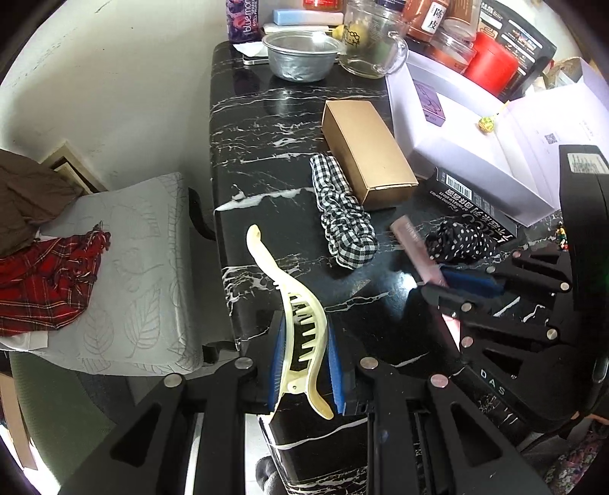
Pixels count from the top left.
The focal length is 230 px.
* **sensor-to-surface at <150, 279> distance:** 16.4 in
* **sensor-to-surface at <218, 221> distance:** 6.8 in
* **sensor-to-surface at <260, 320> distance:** 6.0 in
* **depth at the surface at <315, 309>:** 4.5 in
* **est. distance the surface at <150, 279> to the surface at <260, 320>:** 15.5 in
